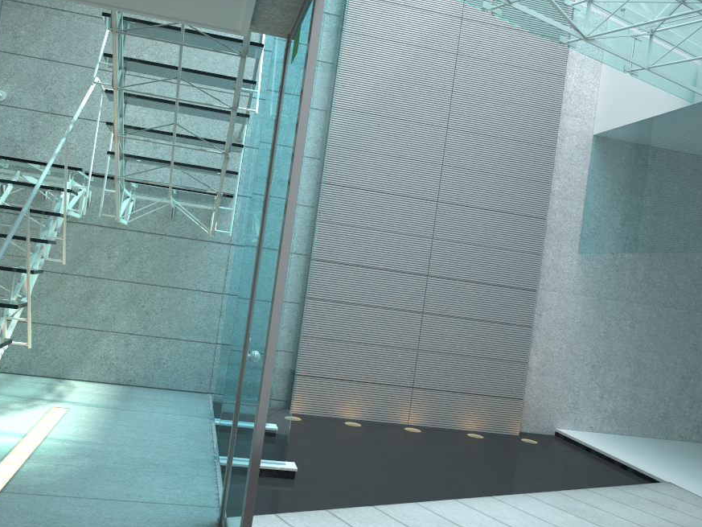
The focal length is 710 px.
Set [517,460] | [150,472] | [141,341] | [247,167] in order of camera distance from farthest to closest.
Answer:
[141,341], [517,460], [247,167], [150,472]

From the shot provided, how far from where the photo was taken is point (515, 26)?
607 centimetres

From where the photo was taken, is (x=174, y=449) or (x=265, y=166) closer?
(x=265, y=166)

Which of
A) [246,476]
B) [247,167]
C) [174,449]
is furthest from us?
[247,167]

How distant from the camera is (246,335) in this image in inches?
115

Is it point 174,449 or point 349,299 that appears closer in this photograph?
point 174,449

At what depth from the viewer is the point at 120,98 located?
390cm

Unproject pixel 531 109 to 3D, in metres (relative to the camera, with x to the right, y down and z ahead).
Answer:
(1.54, -1.31, 6.11)

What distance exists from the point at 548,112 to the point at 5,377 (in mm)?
4851

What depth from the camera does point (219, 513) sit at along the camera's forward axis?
2937 millimetres

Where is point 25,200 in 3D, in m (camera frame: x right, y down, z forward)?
(-2.50, -0.48, 5.41)

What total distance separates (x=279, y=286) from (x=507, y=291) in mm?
4234

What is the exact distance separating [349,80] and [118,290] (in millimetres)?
2484

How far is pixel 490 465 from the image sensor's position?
4898 mm

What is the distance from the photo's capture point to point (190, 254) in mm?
5673

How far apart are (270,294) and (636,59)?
3570mm

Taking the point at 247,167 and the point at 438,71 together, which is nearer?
the point at 247,167

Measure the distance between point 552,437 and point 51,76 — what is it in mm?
5098

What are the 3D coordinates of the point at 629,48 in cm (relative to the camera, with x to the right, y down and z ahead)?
(182, -141, 469)

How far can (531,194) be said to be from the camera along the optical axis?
241 inches

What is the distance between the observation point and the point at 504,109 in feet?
19.9

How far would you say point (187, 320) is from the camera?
223 inches

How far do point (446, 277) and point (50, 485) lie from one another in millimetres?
3653
